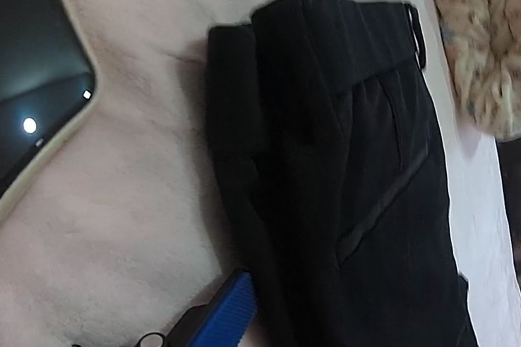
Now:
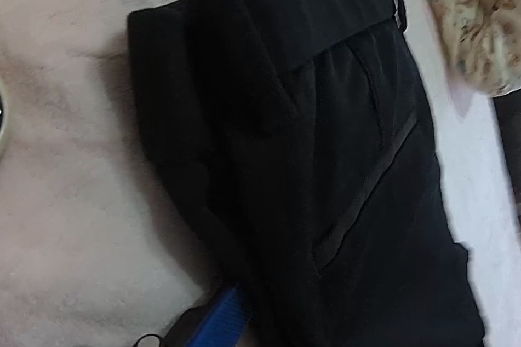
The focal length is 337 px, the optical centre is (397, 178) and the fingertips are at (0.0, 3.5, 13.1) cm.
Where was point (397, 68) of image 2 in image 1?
[416, 101]
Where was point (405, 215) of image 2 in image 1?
[415, 237]
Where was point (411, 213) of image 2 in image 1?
[419, 236]
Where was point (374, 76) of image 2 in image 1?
[397, 107]
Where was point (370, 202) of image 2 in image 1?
[386, 213]
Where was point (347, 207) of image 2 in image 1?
[367, 213]
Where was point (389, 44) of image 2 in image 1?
[411, 80]
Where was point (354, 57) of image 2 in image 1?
[382, 89]
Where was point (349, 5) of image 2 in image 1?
[380, 44]
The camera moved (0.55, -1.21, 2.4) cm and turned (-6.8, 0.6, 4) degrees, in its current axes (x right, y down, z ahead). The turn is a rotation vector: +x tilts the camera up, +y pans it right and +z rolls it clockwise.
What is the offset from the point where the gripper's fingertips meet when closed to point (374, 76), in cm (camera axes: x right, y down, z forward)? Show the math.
In image 1: (397, 107)
Lens distortion: small
Without the rotation = (397, 107) rotated by (6.8, -0.6, -4) degrees = (387, 64)
Disparity in x = 387 - 374 = 13 px
Pixels from centre = 387 - 397 = -10 px
Depth = (focal length * move right - pixels from centre * move ahead) / disparity = (337 * 0.55 - (-10) * 2.4) / 13 = (185.35 - (-24)) / 13 = 209.35 / 13 = 16.1 cm
Right of the camera: about -1.1 cm
Down from the camera: about -5.1 cm
From the fingertips = (right, down, depth) - fingertips = (-1.1, -5.1, 16.1) - (0.0, 3.5, 13.1) = (-1.1, -8.6, 3.0) cm
Is that point where the fingertips would close? no
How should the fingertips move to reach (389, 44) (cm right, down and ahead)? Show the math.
In image 1: (411, 80)
Lens distortion: small
Without the rotation = (411, 80) rotated by (6.8, -0.6, -4) degrees = (399, 34)
Disparity in x = 399 - 389 = 10 px
Pixels from centre = 399 - 397 = 2 px
Depth = (focal length * move right - pixels from centre * move ahead) / disparity = (337 * 0.55 - 2 * 2.4) / 10 = (185.35 - 4.8) / 10 = 180.55 / 10 = 18.1 cm
Right of the camera: about -0.5 cm
Down from the camera: about -7.6 cm
From the fingertips = (right, down, depth) - fingertips = (-0.5, -7.6, 18.1) - (0.0, 3.5, 13.1) = (-0.5, -11.1, 5.0) cm
Is that point where the fingertips would close? no
